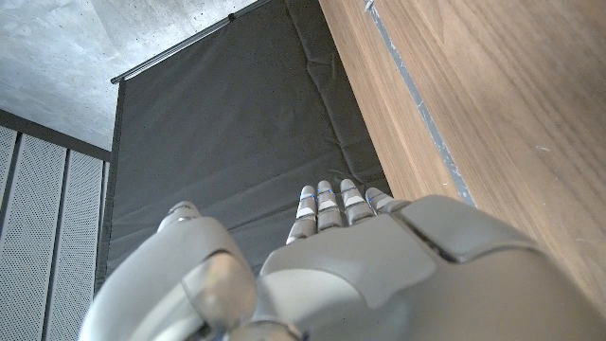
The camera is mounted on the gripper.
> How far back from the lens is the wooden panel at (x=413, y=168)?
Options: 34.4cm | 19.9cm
34.4cm
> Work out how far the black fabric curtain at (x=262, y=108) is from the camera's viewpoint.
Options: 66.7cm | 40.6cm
66.7cm
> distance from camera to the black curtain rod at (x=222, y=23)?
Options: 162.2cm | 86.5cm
86.5cm
